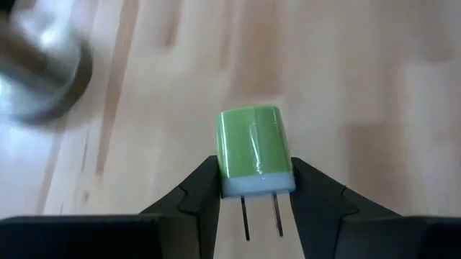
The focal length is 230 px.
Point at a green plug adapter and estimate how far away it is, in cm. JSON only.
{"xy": [253, 150], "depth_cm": 8.1}
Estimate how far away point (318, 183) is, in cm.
7.8
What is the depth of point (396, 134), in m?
0.157
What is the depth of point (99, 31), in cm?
21.8
